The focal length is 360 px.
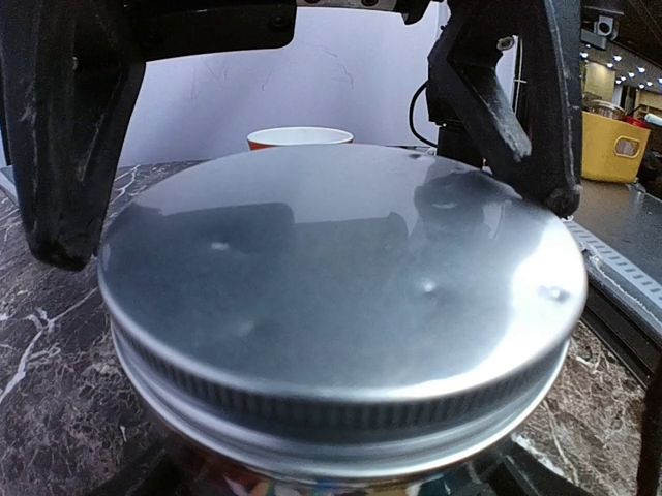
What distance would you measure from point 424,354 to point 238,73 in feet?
1.968

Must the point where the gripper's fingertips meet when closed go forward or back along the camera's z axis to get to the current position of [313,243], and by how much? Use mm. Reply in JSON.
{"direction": "back", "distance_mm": 41}

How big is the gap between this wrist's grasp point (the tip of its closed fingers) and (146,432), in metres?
0.080

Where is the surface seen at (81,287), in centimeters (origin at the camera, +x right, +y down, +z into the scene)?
(-16.6, 2.6, 20.5)

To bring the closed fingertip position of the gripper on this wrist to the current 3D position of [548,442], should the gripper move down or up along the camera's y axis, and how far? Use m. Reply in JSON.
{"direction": "down", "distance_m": 0.026}

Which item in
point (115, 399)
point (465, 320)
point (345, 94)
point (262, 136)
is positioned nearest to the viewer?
point (465, 320)

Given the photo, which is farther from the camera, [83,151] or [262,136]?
[262,136]

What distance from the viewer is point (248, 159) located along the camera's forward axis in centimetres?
8.2

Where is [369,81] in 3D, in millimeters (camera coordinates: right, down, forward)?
(82, -290, 561)

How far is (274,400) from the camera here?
0.032 meters

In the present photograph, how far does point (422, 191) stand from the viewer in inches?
2.63

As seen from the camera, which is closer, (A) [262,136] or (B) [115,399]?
(B) [115,399]

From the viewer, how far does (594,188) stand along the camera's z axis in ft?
1.497

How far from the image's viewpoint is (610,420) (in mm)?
115

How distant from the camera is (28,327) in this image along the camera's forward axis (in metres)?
0.163

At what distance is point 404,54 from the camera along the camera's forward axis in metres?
0.544

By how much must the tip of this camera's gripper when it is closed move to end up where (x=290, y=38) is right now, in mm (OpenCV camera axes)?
(-13, -123, 9)

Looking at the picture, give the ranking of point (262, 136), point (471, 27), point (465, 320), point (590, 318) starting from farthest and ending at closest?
point (262, 136) > point (590, 318) > point (471, 27) > point (465, 320)

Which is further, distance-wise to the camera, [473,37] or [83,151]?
[473,37]

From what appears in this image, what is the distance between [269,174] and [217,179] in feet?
0.037

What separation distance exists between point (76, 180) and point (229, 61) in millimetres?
566

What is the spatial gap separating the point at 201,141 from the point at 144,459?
58.6 centimetres

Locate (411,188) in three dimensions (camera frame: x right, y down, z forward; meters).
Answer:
(0.018, -0.012, 0.068)

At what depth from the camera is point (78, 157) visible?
6.1cm

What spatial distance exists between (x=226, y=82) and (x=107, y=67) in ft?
1.713

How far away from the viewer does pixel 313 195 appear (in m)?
0.065
